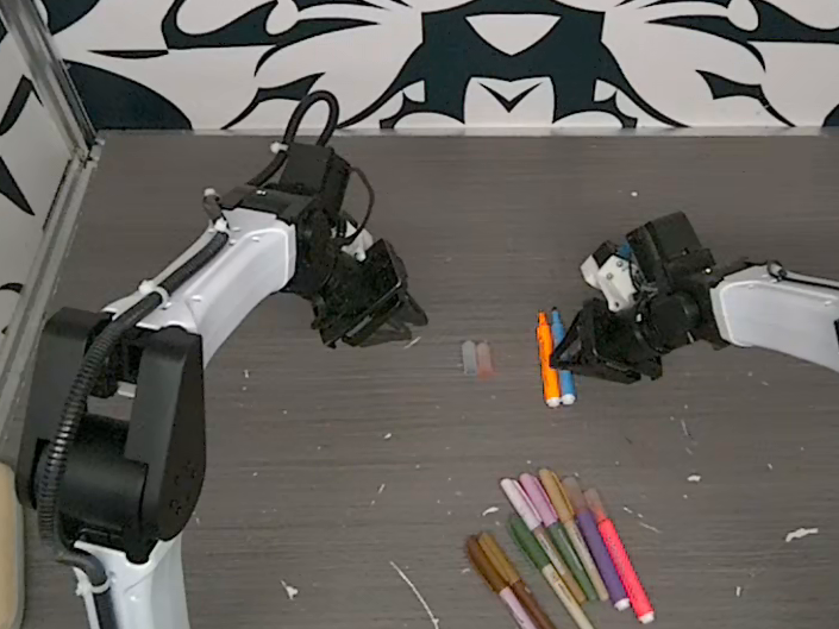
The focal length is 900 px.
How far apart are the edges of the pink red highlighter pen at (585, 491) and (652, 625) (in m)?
0.134
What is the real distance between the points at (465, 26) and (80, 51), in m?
0.500
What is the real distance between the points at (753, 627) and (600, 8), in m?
0.719
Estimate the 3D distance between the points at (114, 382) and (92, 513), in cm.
8.1
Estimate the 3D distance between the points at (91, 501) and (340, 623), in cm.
40.0
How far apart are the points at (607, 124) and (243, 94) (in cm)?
50.4
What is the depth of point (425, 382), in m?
0.991
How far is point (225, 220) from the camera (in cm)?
66.8
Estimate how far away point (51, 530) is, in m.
0.532
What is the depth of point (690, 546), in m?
0.874
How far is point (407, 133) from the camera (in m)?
1.269
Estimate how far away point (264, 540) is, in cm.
88.6
